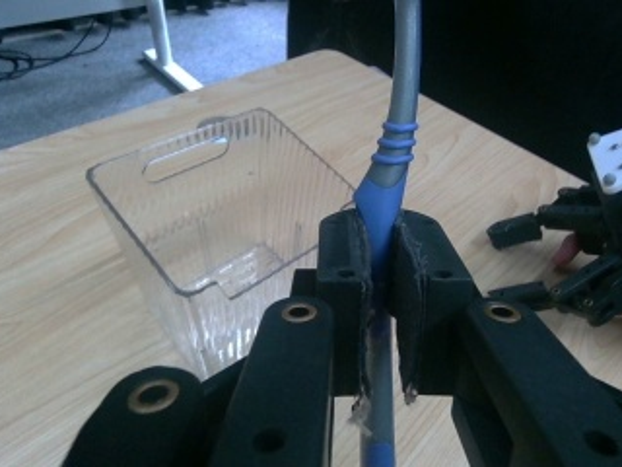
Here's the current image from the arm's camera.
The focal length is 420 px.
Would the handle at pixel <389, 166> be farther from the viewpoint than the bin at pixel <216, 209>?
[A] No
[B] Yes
[A]
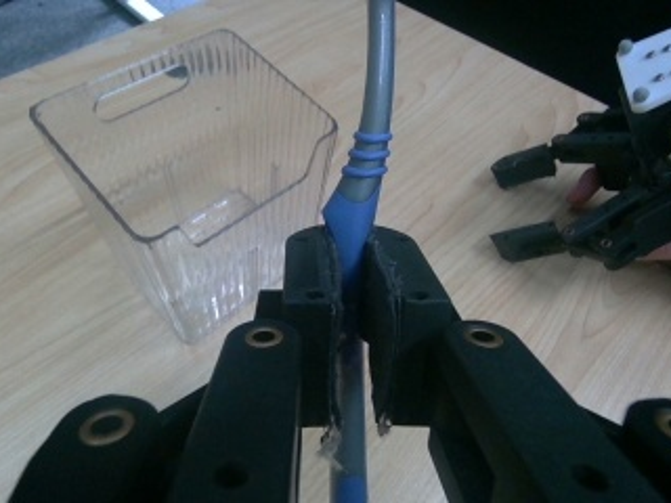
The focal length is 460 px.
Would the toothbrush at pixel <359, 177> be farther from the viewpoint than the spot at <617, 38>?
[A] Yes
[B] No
[B]
